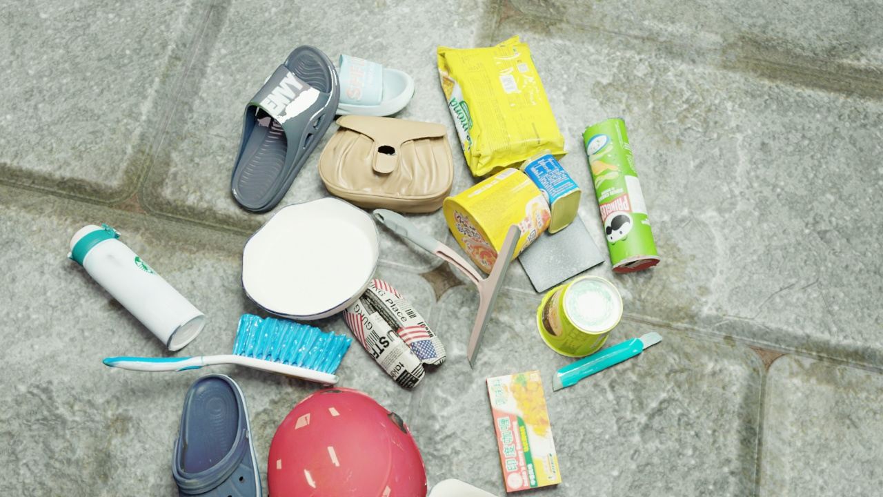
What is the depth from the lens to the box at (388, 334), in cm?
92.5
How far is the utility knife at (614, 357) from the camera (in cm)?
93.1
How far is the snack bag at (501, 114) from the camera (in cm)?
101.1
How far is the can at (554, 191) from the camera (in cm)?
95.0
